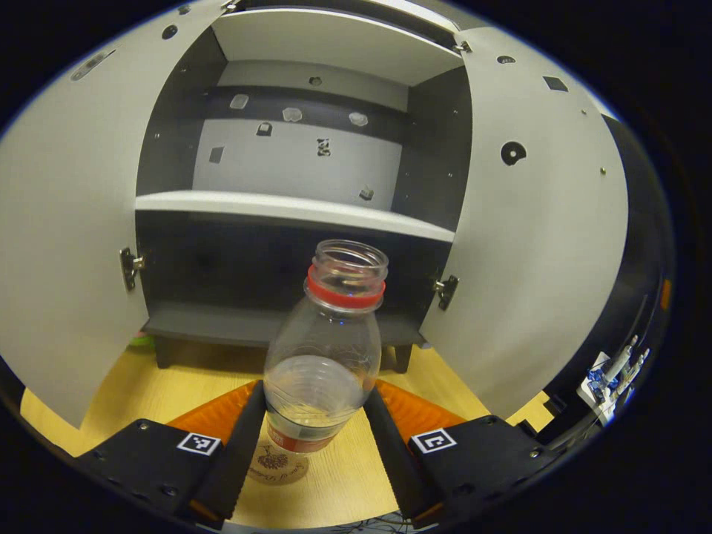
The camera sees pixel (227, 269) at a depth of 46 cm.
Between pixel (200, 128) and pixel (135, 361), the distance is 58 cm.
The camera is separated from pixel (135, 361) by 26 cm.
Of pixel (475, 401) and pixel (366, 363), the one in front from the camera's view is pixel (366, 363).
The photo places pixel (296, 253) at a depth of 52 cm.
